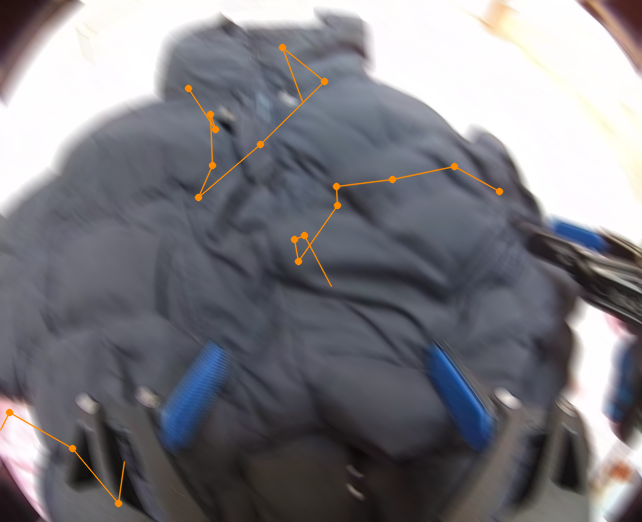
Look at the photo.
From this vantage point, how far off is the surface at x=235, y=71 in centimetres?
approximately 17.8 cm
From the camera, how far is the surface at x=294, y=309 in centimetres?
approximately 12.9 cm
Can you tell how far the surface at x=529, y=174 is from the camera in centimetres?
approximately 25.9 cm
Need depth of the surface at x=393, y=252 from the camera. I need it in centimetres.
approximately 12.9 cm
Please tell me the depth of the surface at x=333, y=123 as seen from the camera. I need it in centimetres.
approximately 16.7 cm
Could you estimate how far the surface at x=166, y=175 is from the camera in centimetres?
approximately 13.5 cm
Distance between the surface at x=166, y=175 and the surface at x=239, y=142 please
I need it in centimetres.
approximately 5.7 cm
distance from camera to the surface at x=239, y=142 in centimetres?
approximately 15.2 cm
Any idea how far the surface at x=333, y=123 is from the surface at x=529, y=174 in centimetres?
approximately 31.6 cm
